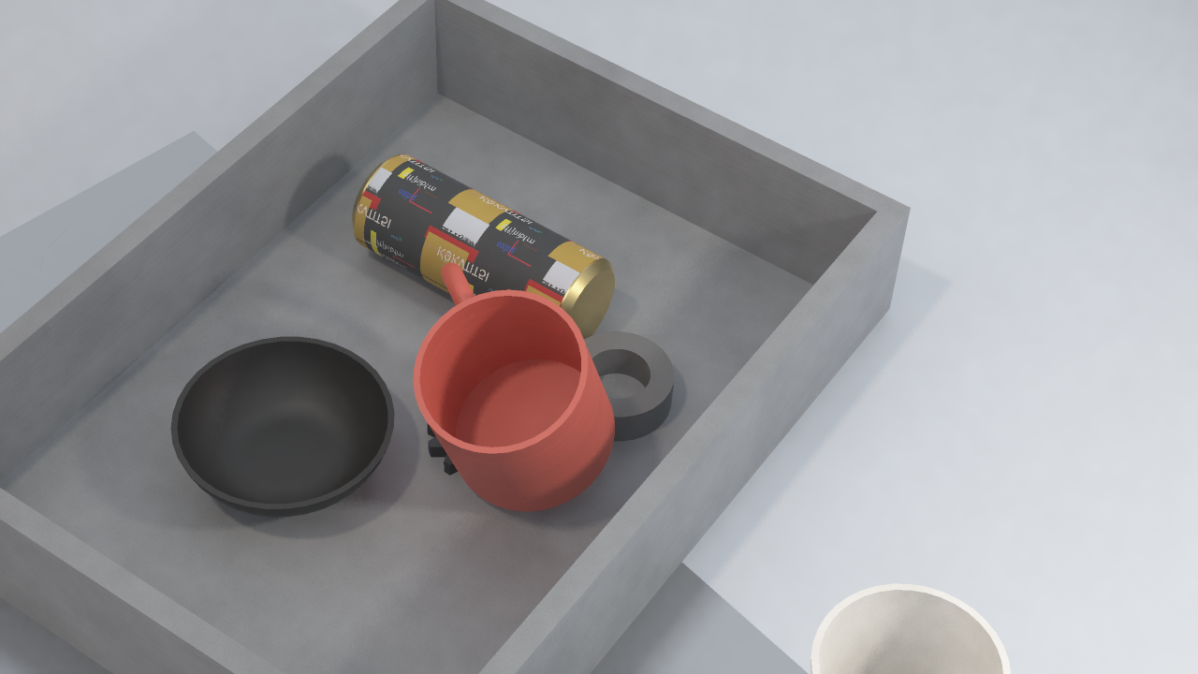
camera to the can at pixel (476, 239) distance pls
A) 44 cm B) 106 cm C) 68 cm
B
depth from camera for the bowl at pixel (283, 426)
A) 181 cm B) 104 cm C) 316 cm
B
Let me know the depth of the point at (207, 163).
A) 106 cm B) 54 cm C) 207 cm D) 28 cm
A
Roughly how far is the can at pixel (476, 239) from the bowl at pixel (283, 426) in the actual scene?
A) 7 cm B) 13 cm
B
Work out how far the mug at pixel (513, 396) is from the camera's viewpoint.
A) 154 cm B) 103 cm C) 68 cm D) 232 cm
B
